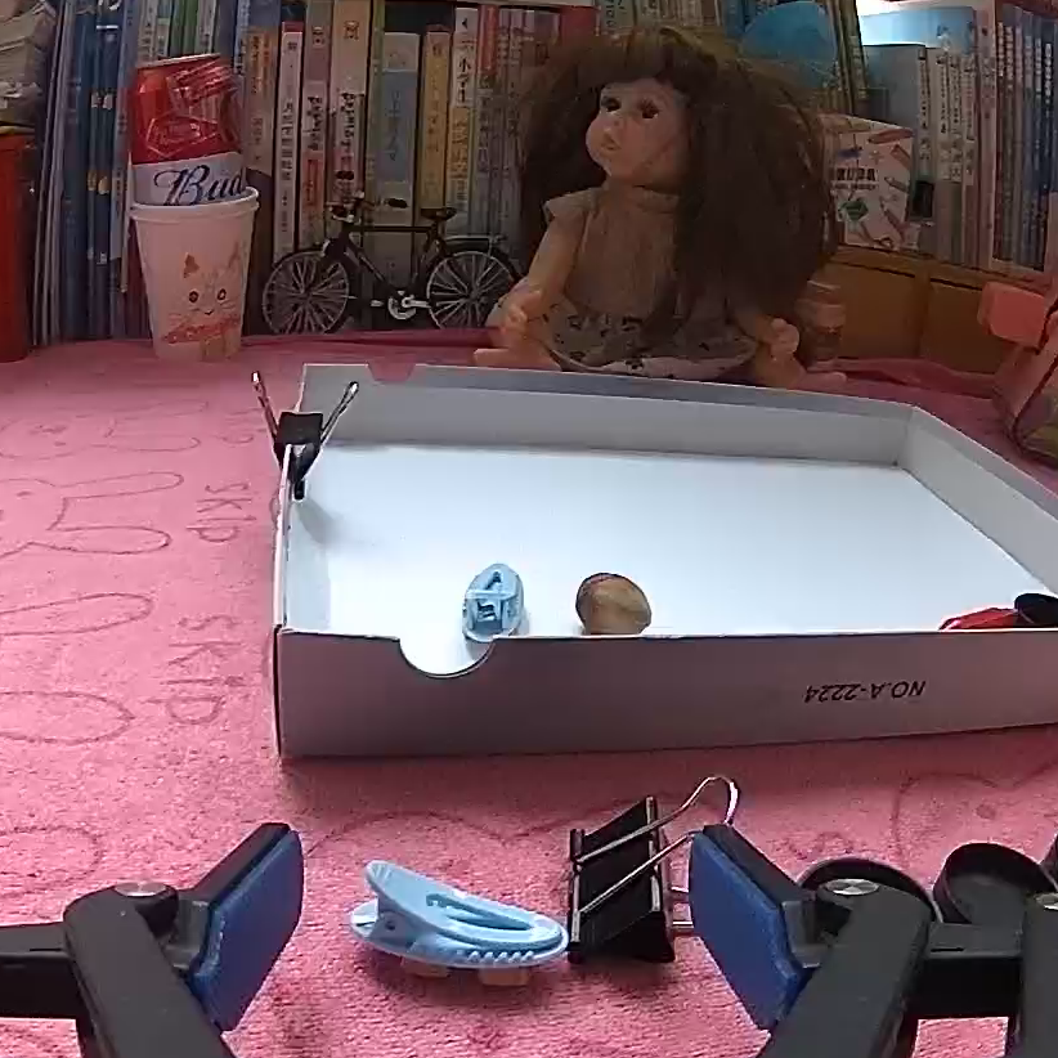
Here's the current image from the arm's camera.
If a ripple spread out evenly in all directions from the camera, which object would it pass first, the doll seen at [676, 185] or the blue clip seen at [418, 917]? The blue clip.
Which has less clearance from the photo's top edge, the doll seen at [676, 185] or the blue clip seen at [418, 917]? The doll.
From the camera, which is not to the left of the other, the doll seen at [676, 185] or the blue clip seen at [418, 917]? The doll.
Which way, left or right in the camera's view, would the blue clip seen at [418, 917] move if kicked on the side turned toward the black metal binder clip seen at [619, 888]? Left.
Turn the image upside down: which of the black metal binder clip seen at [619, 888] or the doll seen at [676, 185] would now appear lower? The doll.
